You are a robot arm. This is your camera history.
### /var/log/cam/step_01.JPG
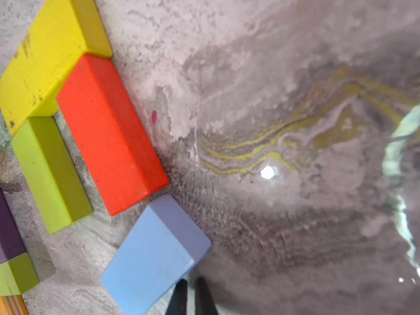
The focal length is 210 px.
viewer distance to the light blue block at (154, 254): 8.6 cm
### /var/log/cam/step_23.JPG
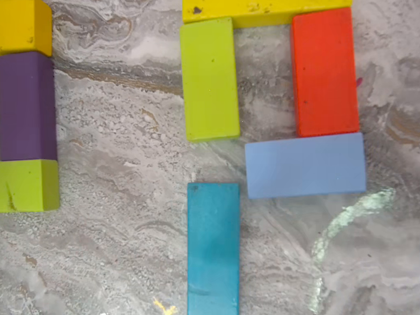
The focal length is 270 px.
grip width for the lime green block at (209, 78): 3.0 cm
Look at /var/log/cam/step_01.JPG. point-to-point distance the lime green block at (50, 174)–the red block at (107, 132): 5.5 cm
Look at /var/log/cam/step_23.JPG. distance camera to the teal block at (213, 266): 15.3 cm
